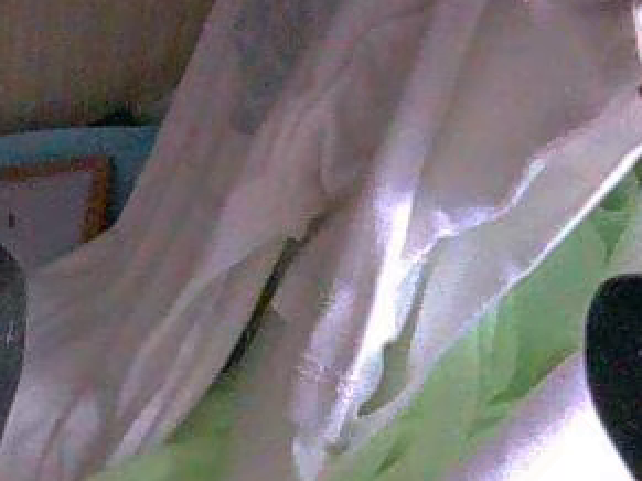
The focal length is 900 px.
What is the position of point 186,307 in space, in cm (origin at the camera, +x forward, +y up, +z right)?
(32.5, -2.4, -4.9)

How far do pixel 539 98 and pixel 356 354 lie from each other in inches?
3.11

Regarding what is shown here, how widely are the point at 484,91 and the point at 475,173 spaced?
0.065ft

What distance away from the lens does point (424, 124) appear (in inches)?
8.85

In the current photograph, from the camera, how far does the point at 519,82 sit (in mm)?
208

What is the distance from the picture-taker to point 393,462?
9.10 inches

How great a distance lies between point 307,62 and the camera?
0.881 feet

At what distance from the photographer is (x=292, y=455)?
0.247 metres

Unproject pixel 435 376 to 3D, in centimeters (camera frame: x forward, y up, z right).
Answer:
(22.6, -3.4, 2.8)

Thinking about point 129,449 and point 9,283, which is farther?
point 129,449

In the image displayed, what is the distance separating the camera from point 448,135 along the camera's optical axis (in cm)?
22.2

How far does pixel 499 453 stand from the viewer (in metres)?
0.182

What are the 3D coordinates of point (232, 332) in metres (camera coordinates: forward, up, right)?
(0.315, -0.032, -0.031)

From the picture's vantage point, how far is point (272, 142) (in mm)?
283

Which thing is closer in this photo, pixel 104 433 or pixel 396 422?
pixel 396 422

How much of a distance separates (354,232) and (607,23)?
0.268 feet

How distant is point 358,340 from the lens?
0.234 meters

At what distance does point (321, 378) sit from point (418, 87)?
0.081 metres

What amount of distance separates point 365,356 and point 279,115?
88mm

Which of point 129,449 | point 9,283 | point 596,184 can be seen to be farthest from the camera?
point 129,449

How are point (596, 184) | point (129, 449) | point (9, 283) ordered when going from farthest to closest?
1. point (129, 449)
2. point (596, 184)
3. point (9, 283)

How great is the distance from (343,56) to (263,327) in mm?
99

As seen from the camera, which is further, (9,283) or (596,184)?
(596,184)
